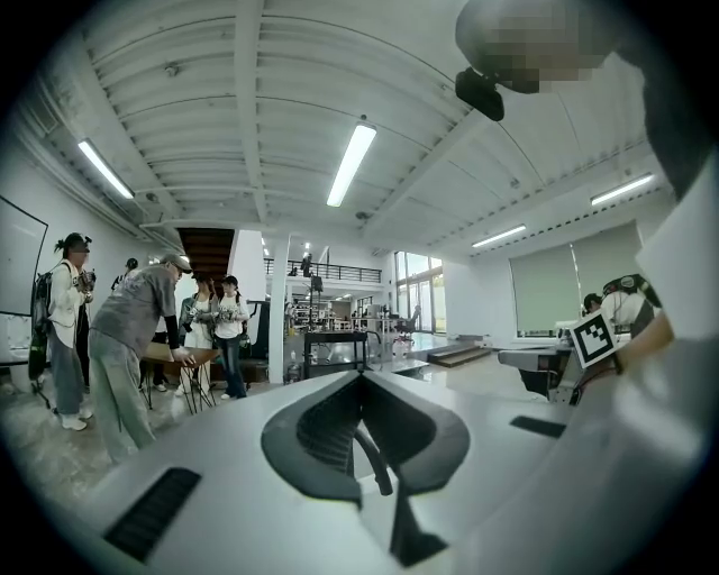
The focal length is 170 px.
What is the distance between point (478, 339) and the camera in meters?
4.414

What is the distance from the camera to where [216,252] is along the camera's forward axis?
3.006 m

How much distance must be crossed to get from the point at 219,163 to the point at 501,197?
4.054 meters

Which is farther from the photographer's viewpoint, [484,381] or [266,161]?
[484,381]

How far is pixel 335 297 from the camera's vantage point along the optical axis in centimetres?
554.1

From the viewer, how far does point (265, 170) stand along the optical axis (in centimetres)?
177.4

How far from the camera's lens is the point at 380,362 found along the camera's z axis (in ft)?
10.111

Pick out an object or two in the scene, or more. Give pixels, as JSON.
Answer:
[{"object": "curved black spout", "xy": [376, 458]}]

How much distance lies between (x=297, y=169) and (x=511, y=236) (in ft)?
15.365

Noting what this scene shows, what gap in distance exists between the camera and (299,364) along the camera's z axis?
2.610 metres

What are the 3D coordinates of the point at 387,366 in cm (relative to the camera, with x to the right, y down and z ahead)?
(50.7, 143.5, 288.5)

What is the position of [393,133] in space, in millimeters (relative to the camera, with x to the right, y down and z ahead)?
(352, -1568, 1349)

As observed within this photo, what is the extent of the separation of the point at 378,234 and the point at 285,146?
2.455 meters

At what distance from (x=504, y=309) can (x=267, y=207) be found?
608.4 cm

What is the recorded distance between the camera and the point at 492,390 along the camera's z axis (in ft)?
6.280

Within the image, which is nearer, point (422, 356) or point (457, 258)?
point (422, 356)

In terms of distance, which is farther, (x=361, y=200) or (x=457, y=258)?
(x=457, y=258)

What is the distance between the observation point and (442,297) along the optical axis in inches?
224.58
